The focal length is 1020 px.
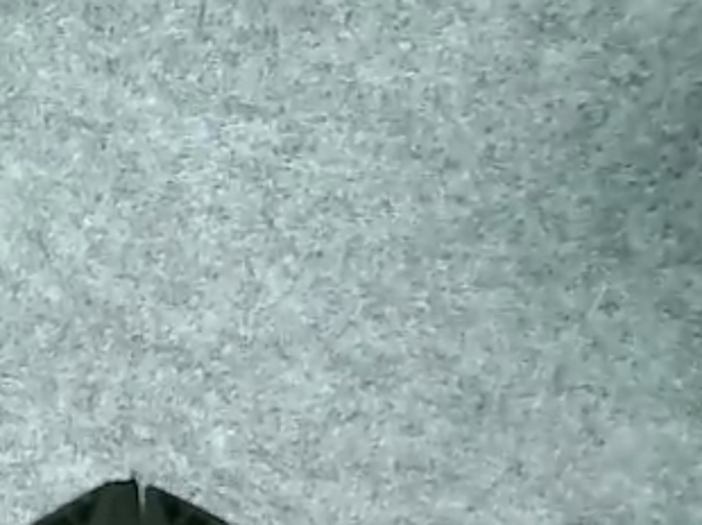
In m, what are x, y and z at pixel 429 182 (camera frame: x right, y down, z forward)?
(0.017, -0.018, 0.238)

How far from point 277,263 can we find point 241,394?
34 mm

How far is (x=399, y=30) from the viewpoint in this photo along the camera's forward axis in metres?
0.24

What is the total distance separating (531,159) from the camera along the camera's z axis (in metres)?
0.23

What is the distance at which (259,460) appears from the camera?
249 mm

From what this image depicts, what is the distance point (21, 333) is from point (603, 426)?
0.14 meters

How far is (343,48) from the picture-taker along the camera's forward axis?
0.24 meters

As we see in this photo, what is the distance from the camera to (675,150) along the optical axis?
23.0cm

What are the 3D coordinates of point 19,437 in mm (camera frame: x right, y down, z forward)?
(-87, 46, 259)

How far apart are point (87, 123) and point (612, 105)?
12.1cm

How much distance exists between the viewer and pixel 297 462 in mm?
248

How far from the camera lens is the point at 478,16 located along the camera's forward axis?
0.766 ft

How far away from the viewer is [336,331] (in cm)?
24.4

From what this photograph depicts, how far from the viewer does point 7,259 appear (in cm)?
25.5

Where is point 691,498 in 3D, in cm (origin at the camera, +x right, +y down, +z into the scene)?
(7.3, 5.2, 23.4)

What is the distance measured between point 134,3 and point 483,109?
8.6cm

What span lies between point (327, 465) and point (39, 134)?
10.9 cm
